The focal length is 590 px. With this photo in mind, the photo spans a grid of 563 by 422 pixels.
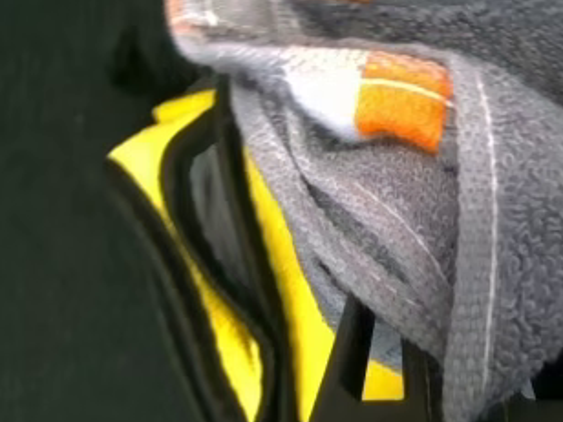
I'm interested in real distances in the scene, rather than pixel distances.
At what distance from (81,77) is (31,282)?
8.6cm

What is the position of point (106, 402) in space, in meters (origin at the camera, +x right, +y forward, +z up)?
(-0.069, 0.252, -0.078)

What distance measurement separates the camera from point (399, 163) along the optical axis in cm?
9.1

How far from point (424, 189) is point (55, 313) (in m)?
0.207

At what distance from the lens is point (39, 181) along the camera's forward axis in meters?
0.260

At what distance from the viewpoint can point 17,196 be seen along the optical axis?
26.0cm

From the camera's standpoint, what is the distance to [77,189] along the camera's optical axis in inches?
10.18

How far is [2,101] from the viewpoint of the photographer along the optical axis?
0.863ft

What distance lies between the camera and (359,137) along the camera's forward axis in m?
0.094

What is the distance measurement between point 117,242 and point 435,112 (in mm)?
195

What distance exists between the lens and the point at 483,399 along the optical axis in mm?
70

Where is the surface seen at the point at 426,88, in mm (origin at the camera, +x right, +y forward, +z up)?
(21, 85, 18)

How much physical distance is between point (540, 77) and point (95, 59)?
201 millimetres

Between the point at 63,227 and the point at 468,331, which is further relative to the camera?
the point at 63,227

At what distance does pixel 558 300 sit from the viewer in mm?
73

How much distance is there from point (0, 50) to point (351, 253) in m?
0.228

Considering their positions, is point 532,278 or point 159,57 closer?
point 532,278

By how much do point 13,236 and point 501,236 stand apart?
0.231 m

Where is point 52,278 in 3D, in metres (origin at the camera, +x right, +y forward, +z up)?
(-0.091, 0.256, -0.028)

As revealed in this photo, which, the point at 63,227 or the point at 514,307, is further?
the point at 63,227

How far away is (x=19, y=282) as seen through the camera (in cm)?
25.7
